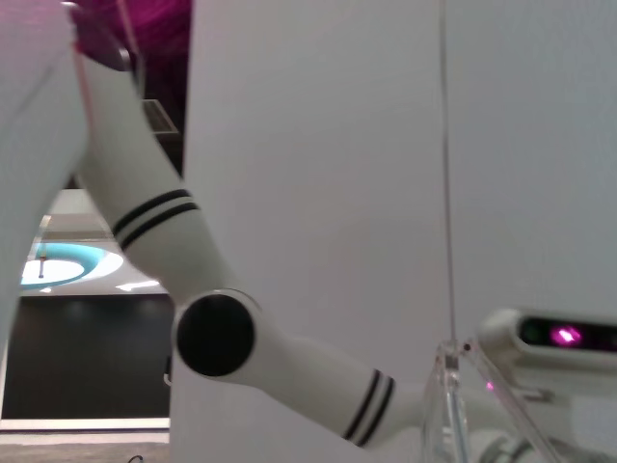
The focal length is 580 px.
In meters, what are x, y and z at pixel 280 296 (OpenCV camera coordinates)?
(-0.046, 0.084, 0.768)

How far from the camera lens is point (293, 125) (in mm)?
803

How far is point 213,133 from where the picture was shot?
807mm

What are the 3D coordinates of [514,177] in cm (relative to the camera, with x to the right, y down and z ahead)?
(26.5, -7.5, 78.2)

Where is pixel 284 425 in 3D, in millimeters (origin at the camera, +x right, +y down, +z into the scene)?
(-38, 241, 733)

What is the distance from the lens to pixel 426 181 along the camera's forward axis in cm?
78.5

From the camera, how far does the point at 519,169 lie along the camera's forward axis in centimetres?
78.2

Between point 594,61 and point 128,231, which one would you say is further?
point 594,61

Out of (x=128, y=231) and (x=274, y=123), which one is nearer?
(x=128, y=231)

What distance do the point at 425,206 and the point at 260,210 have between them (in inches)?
8.73

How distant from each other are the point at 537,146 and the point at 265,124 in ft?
1.204

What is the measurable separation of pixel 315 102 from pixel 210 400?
0.419 m

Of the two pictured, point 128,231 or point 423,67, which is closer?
point 128,231

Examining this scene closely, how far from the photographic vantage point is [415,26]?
0.816 metres

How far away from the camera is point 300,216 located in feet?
2.580

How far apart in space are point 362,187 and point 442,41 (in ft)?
0.760

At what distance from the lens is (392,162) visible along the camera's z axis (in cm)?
79.0

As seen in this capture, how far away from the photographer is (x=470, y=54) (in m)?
0.805

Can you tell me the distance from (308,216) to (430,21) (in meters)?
0.321

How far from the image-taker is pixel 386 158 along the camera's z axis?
0.791m

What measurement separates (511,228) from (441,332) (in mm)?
166
